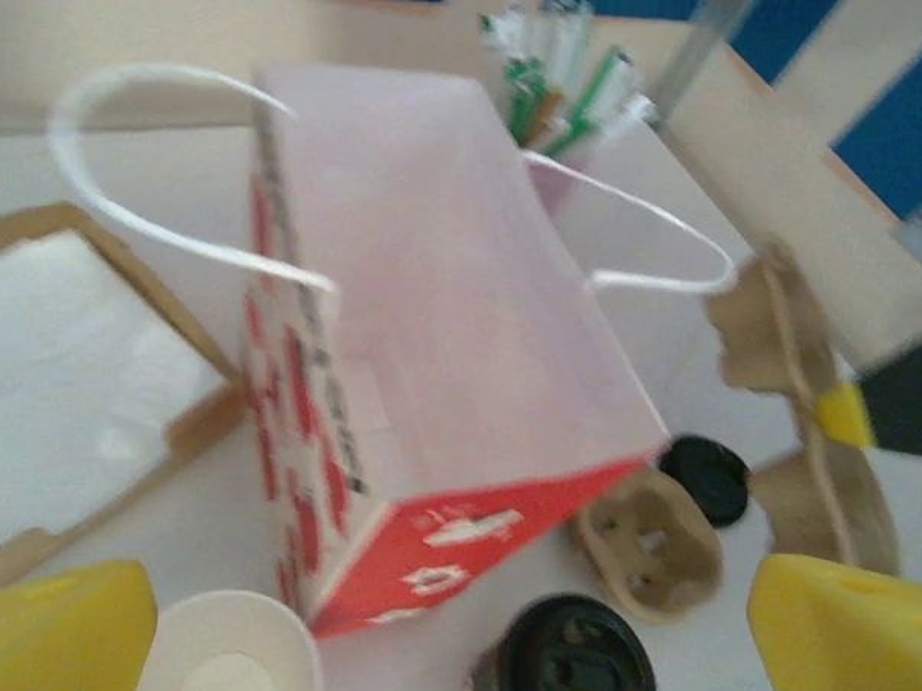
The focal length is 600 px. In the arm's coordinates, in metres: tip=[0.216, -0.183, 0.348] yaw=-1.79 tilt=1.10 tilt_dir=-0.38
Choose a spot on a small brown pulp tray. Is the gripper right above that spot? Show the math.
Small brown pulp tray: pixel (645, 533)
Where the gripper would land: below the image
Gap right in the image ≈ 0.259 m
Gap up in the image ≈ 0.145 m
Image right, in the arm's axes = (cos(yaw), sin(yaw)) = (cos(-1.79), sin(-1.79)) = (-0.217, -0.976)
Image up, in the arm's axes = (-sin(yaw), cos(yaw)) = (0.976, -0.217)
Move = gap right × image right + gap up × image up = 0.259 × (-0.217, -0.976) + 0.145 × (0.976, -0.217) = (0.085, -0.284) m
Target = tip + move = (0.216, -0.183) + (0.085, -0.284) = (0.301, -0.467) m
Distance to move = √(0.085² + (-0.284)²) = 0.296 m
Lined up (within 0.02 m)? 0.296 ≥ 0.02, so no
